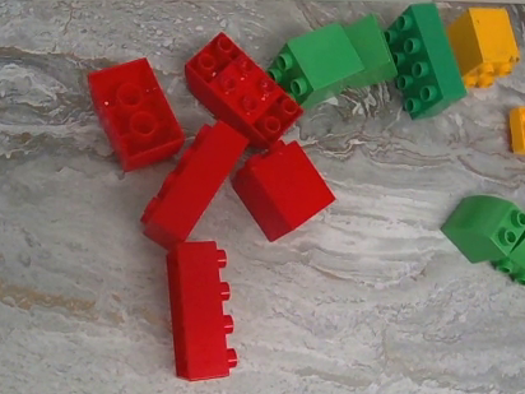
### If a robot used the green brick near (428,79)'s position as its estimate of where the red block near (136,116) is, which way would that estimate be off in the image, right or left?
Right

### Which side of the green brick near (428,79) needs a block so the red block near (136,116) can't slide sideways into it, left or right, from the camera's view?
Left

